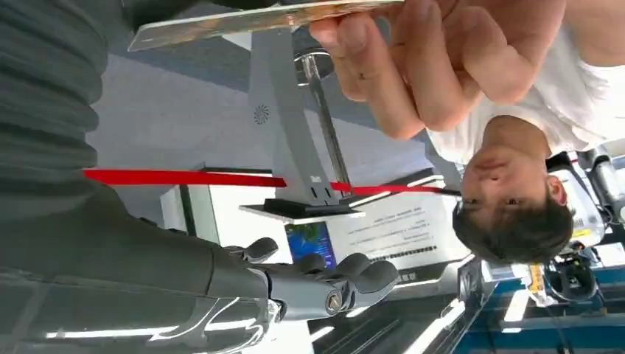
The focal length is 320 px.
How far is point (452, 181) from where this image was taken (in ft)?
10.539

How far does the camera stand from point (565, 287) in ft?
5.238

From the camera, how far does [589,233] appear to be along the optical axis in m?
1.467

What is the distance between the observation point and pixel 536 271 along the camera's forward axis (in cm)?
160.9

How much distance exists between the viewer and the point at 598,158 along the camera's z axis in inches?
63.08

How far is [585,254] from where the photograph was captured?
60.88 inches

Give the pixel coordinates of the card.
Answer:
(258,18)
